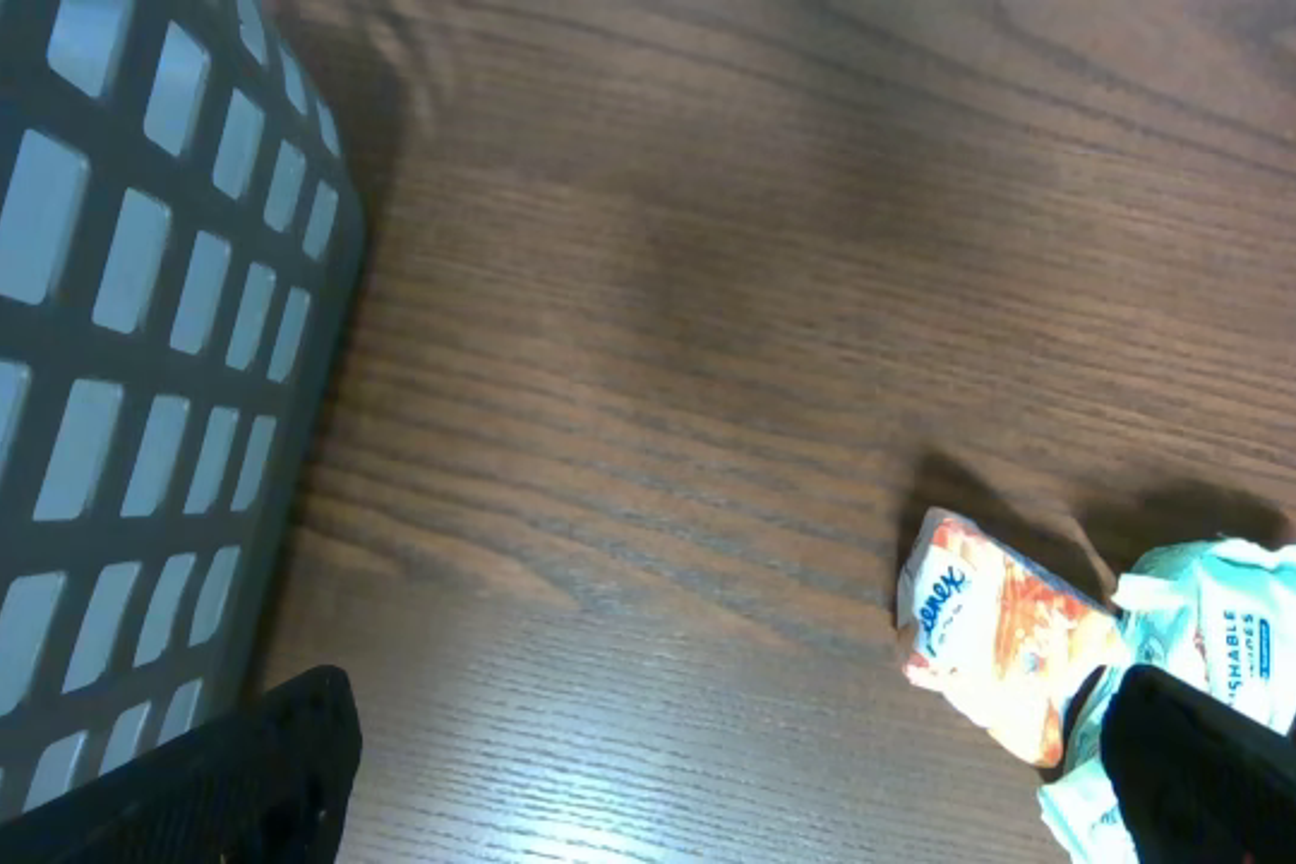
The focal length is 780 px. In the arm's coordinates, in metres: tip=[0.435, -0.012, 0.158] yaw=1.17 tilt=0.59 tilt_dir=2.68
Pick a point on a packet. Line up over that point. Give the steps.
Packet: pixel (1220, 598)
Where the gripper would land: (707, 601)
Offset right in the image ~ 0.147 m
Offset up in the image ~ 0.004 m
Image right, in the arm's axes = (cos(yaw), sin(yaw)) = (cos(1.17), sin(1.17)) = (0.390, 0.921)
Image up, in the arm's axes = (-sin(yaw), cos(yaw)) = (-0.921, 0.390)
Move = offset right * image right + offset up * image up = 0.147 * (0.390, 0.921) + 0.004 * (-0.921, 0.390) = (0.054, 0.137) m
New position = tip + move = (0.435, -0.012) + (0.054, 0.137) = (0.489, 0.125) m
Length of the move = sqrt(0.054**2 + 0.137**2) = 0.147 m
Lined up before the move (within 0.02 m)? 0.147 >= 0.02, so no
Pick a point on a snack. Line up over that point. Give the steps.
Snack: pixel (1006, 637)
Where the gripper would land: (707, 601)
Offset right in the image ~ 0.084 m
Offset up in the image ~ -0.007 m
Image right, in the arm's axes = (cos(yaw), sin(yaw)) = (cos(1.17), sin(1.17)) = (0.390, 0.921)
Image up, in the arm's axes = (-sin(yaw), cos(yaw)) = (-0.921, 0.390)
Move = offset right * image right + offset up * image up = 0.084 * (0.390, 0.921) + (-0.007) * (-0.921, 0.390) = (0.039, 0.075) m
New position = tip + move = (0.435, -0.012) + (0.039, 0.075) = (0.474, 0.063) m
Length of the move = sqrt(0.039**2 + 0.075**2) = 0.085 m
Lined up before the move (within 0.02 m)? 0.085 >= 0.02, so no
